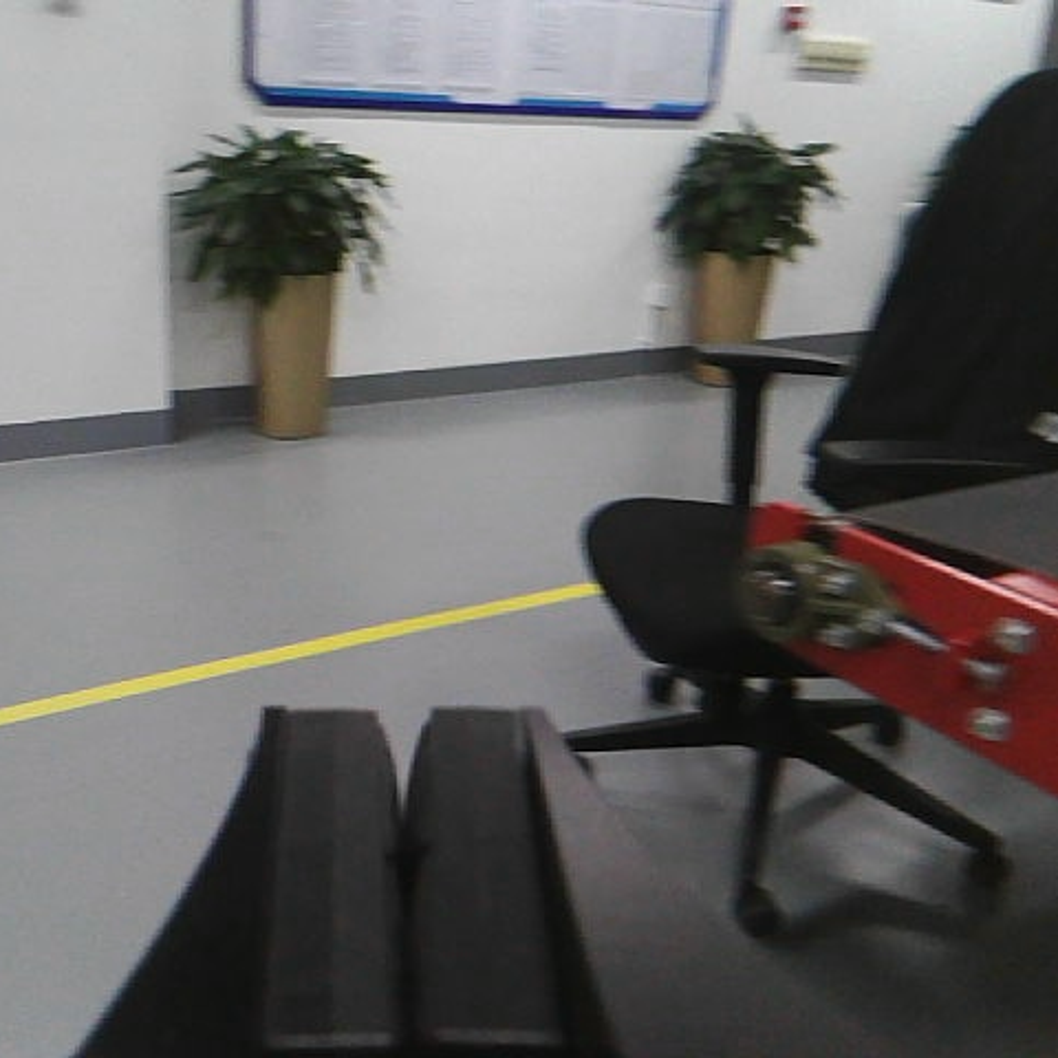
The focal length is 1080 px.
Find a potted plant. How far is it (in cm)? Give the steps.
Location: (278, 208)
Endpoints: (259, 429), (286, 130)
Size in pixels = √((286 − 259)² + (429 − 130)²) = 300 px
Real size ≈ 90.2 cm
Depth = focal length × real size / size in pixels = 1080 × 90.2 / 300 = 324.7 cm
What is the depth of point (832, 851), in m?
1.645
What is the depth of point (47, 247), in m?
2.890
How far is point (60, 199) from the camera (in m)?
2.919
